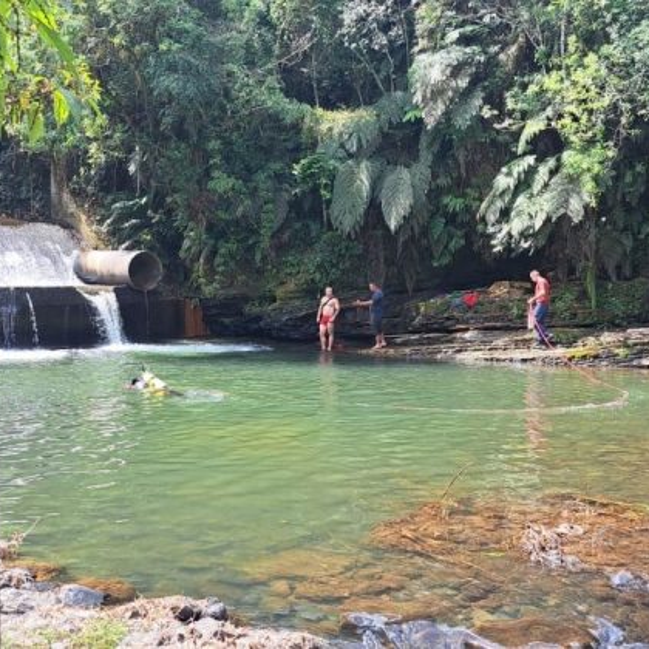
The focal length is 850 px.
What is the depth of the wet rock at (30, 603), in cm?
375.0
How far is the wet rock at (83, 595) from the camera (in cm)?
389.6
